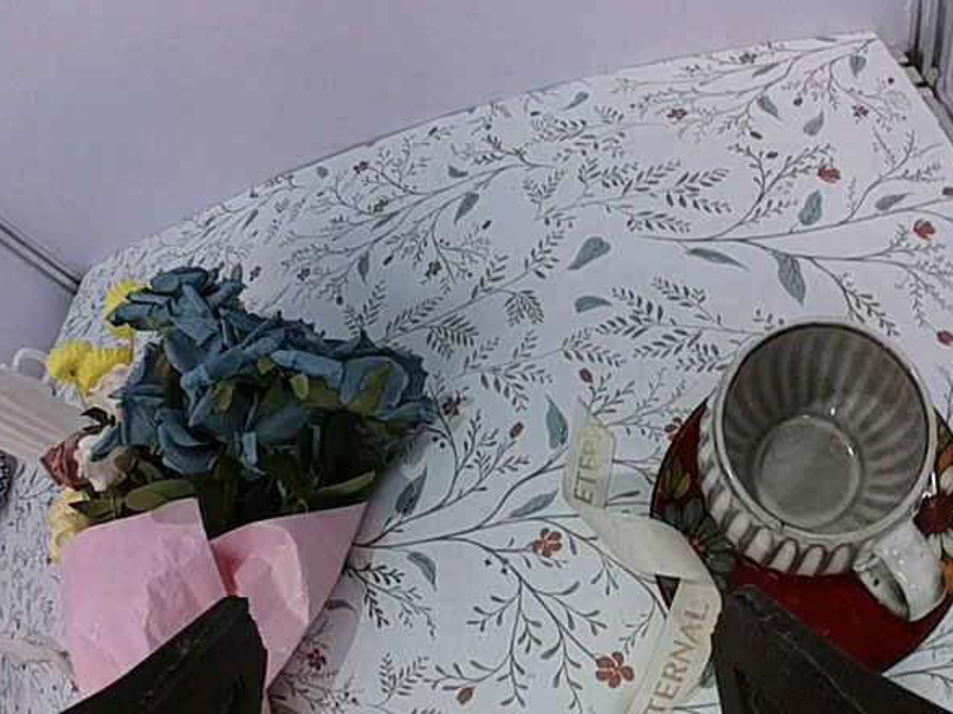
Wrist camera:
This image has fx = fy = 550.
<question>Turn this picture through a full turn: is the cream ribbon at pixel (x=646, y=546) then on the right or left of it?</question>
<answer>right</answer>
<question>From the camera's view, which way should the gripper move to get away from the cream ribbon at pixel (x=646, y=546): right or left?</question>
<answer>left</answer>
